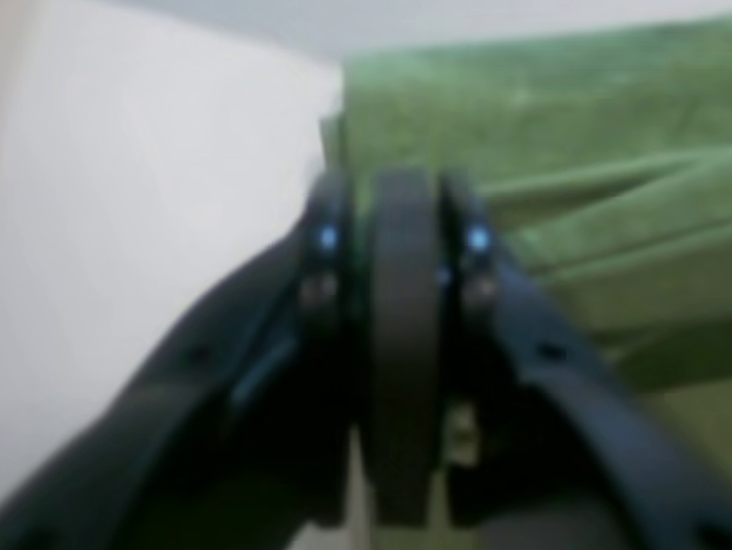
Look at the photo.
[request] Tell me which of the spot at pixel (181,137) and the spot at pixel (573,134) sits nearer to the lens.
[reply] the spot at pixel (573,134)
[request] Tell me which of the spot at pixel (286,281) and the spot at pixel (117,228) sits nearer to the lens.
[reply] the spot at pixel (286,281)
[request] Tell me which of the spot at pixel (6,99) and the spot at pixel (583,71) sits nearer to the lens.
[reply] the spot at pixel (583,71)
